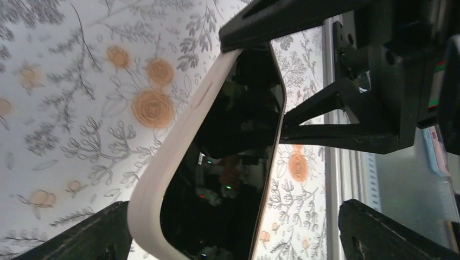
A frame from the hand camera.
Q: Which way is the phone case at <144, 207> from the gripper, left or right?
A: Left.
